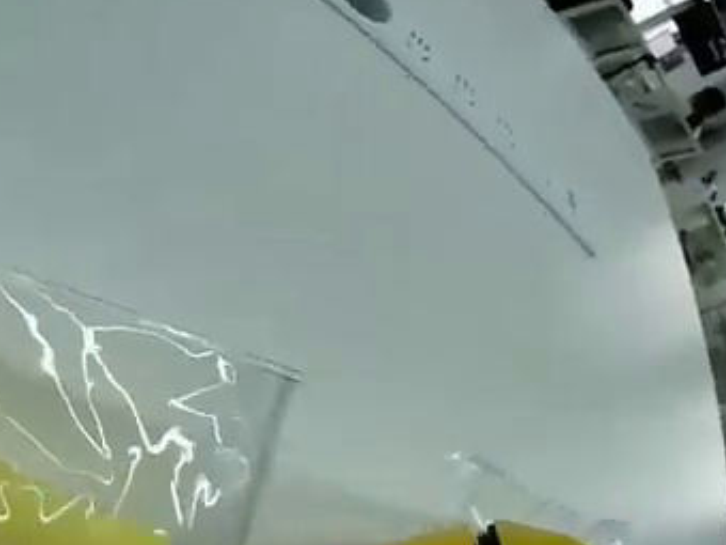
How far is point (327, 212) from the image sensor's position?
0.158m

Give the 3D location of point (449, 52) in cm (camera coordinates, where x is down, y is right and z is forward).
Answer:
(-15.1, 5.0, 28.0)

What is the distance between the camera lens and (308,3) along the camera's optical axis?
197 mm

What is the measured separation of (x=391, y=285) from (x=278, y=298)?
0.048 metres

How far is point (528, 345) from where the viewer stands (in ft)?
0.685

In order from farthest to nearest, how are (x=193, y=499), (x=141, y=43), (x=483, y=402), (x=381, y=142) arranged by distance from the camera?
(x=381, y=142) → (x=483, y=402) → (x=141, y=43) → (x=193, y=499)

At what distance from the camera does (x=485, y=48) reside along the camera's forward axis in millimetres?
335

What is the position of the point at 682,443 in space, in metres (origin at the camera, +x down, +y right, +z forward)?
(0.162, 0.295, 0.328)

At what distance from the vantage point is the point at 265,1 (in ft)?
0.579

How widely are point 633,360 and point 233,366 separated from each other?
0.309 meters

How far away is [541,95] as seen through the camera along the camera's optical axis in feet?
1.270

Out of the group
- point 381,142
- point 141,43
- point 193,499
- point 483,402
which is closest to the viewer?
point 193,499

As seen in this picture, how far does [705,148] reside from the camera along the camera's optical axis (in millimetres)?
2392

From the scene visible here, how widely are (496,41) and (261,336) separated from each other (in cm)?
35.7

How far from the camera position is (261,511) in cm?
10.3

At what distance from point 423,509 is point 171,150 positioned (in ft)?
0.447

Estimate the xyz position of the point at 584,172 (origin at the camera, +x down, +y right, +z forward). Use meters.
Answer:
(-0.099, 0.203, 0.383)

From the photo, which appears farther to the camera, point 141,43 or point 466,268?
point 466,268

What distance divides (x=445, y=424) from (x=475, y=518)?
0.037m

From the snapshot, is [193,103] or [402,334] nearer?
[193,103]

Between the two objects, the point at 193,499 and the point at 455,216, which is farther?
the point at 455,216

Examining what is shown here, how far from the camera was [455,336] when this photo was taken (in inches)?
6.95

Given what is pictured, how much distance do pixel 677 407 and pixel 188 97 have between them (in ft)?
1.525
